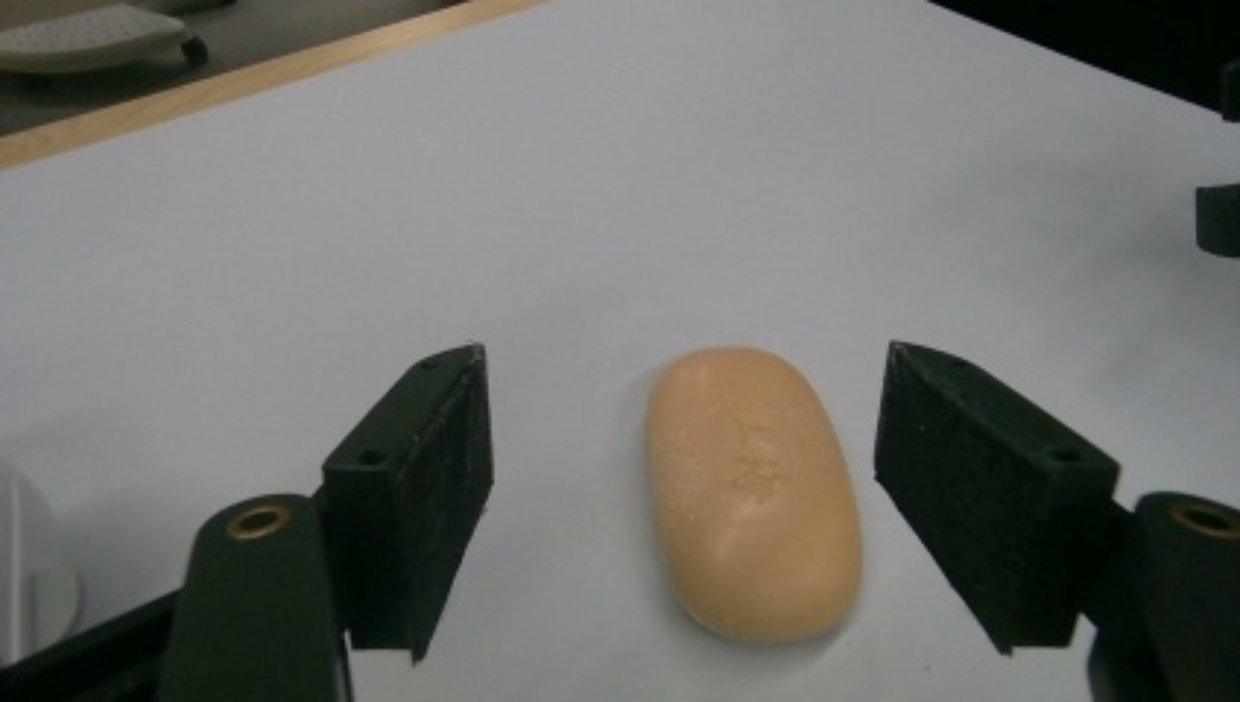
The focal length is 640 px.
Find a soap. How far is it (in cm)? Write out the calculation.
Position in the image: (753, 489)
Opposite edges: (727, 345), (777, 642)
Apparent size = sqrt((777 - 727)^2 + (642 - 345)^2) = 301 px
Physical size ≈ 8.7 cm
Depth = focal length * physical size / apparent size = 640 * 8.7 / 301 = 18.5 cm
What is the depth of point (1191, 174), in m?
0.302
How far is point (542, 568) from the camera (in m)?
0.182
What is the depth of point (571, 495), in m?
0.196
